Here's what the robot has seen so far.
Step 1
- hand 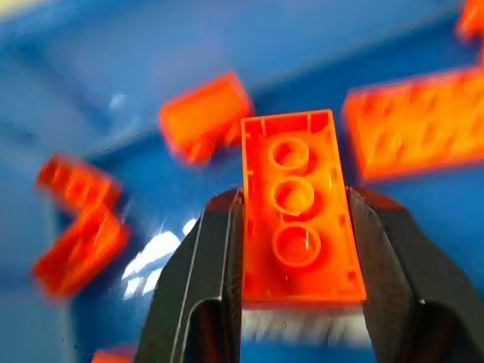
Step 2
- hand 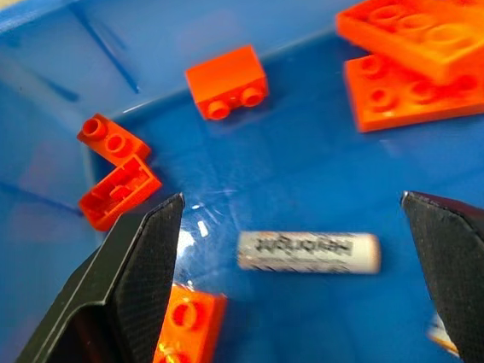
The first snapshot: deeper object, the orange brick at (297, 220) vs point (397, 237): The orange brick at (297, 220)
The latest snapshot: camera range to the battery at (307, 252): 12.7 cm
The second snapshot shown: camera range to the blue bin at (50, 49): 13.0 cm
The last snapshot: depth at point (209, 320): 11.7 cm
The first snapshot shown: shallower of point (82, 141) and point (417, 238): Point (417, 238)
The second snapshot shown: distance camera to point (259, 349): 12.5 cm
